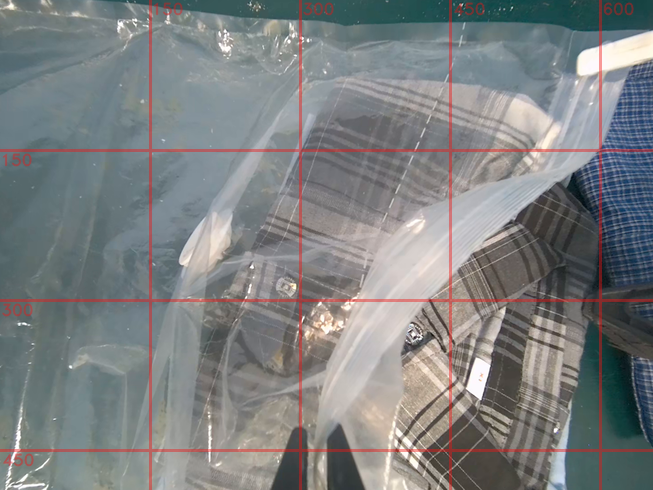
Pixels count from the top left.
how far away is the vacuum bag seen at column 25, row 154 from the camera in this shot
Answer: 20.5 cm
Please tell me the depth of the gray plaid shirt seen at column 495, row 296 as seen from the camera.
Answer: 20.3 cm
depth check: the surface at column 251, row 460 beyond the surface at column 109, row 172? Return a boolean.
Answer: false
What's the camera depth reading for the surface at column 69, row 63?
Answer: 21.8 cm
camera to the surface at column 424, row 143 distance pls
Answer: 21.4 cm
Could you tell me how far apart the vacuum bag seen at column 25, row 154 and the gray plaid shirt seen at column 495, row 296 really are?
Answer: 33.6 cm
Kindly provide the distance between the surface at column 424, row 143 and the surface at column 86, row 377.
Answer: 27.0 cm
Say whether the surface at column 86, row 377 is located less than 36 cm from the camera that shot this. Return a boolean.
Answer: true
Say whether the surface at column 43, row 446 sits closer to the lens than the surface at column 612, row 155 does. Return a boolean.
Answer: true
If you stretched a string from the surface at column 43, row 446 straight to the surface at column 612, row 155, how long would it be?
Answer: 44.1 cm
